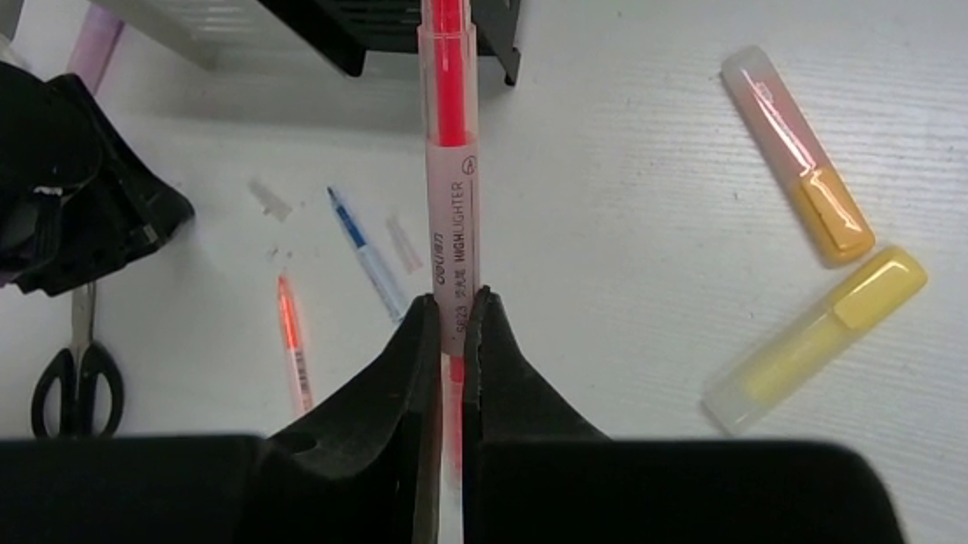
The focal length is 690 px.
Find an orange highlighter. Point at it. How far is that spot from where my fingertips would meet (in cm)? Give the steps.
Where the fingertips would meet: pixel (462, 309), depth ≈ 14.9 cm
Orange highlighter: pixel (830, 216), depth ≈ 32.9 cm
Forward = object depth − fingertip depth = 32.9 − 14.9 = 18.0 cm
Right of the fingertips ≈ 17.0 cm
Down from the fingertips ≈ -2.1 cm
Total distance = √(forward² + right² + down²) = √(18.0² + 17.0² + (-2.1)²) = 24.8 cm
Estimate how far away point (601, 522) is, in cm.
3.1
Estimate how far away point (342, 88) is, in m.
0.430
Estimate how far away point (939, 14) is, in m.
0.348
